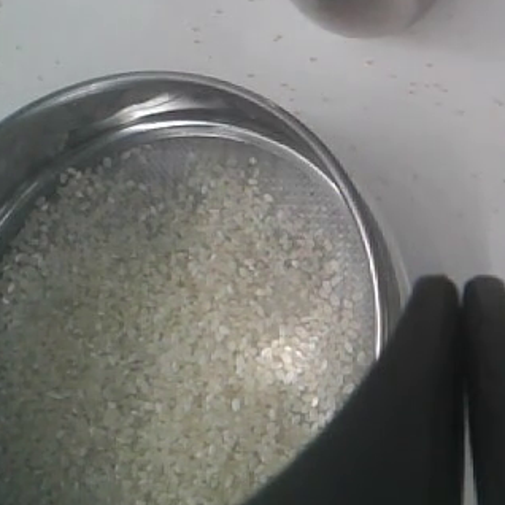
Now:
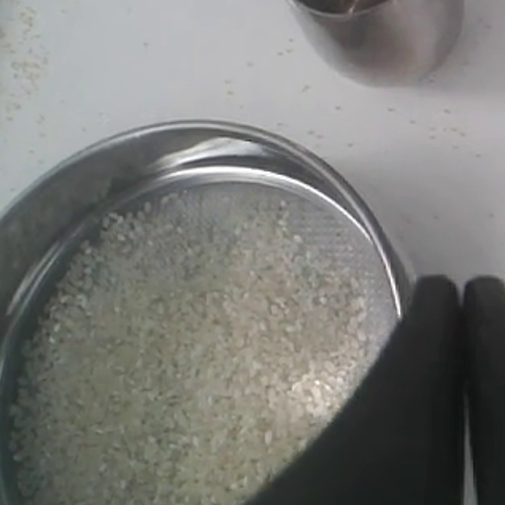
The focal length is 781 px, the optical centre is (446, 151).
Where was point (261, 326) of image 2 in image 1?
[228, 289]
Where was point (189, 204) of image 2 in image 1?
[152, 159]
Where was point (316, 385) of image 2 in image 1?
[287, 351]
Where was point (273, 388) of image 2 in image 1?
[242, 353]
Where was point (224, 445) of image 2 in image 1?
[189, 412]
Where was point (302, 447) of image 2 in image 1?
[273, 418]
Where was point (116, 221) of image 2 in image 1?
[74, 176]
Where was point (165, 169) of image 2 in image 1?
[127, 122]
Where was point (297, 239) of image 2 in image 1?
[268, 198]
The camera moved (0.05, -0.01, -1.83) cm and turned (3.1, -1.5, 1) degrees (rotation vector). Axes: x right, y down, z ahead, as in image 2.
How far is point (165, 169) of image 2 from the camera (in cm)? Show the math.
Match in image 1: (127, 122)
Lens distortion: small
Corrected for the turn = (127, 122) rotated by (-3.1, 1.5, -1) degrees = (151, 170)
Shift in x = 151 - 165 = -14 px
Pixels from centre = 151 - 446 = -295 px
Depth = (focal length × move right - pixels from centre × move ahead) / shift = (781 × 0.05 - (-295) × (-1.83)) / (-14) = (39.05 - 539.85) / (-14) = -500.8 / (-14) = 35.8 cm
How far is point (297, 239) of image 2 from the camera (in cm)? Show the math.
Match in image 1: (268, 198)
Lens distortion: small
Corrected for the turn = (268, 198) rotated by (-3.1, 1.5, -1) degrees = (290, 243)
Shift in x = 290 - 297 = -7 px, too small to triangulate
Depth by eye ≈ 34.4 cm
